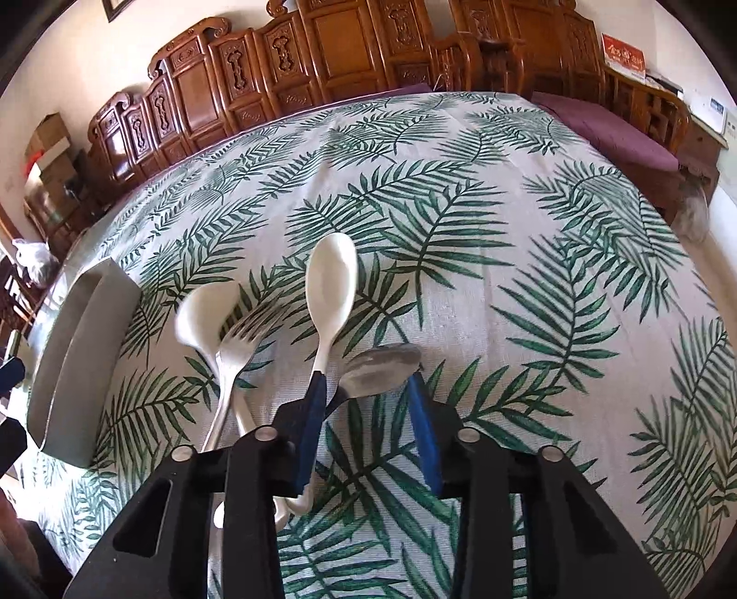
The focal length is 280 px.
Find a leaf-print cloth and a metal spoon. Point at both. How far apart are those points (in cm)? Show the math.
Leaf-print cloth: at (556, 310), depth ≈ 13.3 cm
Metal spoon: at (377, 371), depth ≈ 13.1 cm
Difference in the image plane ≈ 10.5 cm
Depth difference = 13.3 − 13.1 = 0.2 cm
Distance = √(difference in the image plane² + depth difference²) = √(10.5² + 0.2²) = 10.5 cm
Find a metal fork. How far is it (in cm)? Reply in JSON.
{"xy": [239, 346], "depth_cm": 15.0}
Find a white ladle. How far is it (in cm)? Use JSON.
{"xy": [331, 279], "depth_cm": 16.1}
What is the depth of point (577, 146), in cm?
23.5
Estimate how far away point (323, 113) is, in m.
0.427
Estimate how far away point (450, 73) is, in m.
0.574
